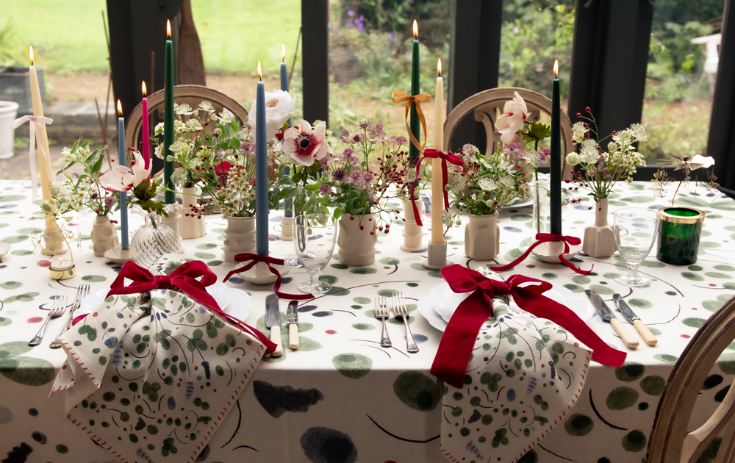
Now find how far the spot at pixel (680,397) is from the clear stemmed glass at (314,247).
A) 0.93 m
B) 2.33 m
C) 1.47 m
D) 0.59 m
D
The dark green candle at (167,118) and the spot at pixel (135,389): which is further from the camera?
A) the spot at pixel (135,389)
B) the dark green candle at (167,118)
B
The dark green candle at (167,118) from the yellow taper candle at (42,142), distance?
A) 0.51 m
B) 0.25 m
B
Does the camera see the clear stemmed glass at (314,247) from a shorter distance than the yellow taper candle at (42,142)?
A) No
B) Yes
B
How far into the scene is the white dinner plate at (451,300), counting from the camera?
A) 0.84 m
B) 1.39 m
B
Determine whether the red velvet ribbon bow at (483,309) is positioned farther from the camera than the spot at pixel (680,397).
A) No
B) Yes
B
